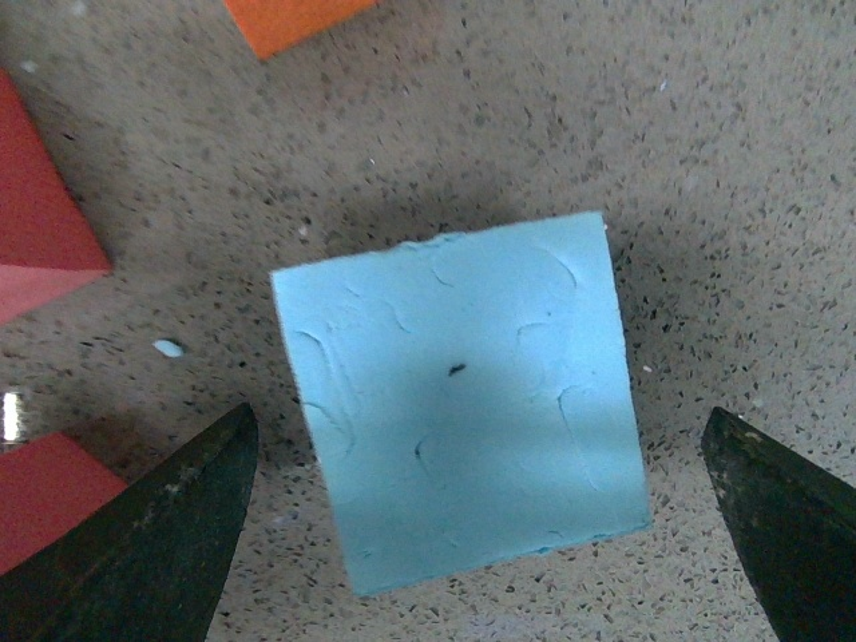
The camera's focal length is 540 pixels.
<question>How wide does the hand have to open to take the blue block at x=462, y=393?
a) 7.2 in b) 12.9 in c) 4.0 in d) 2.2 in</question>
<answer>d</answer>
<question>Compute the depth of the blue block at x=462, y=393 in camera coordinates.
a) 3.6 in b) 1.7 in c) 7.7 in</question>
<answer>a</answer>
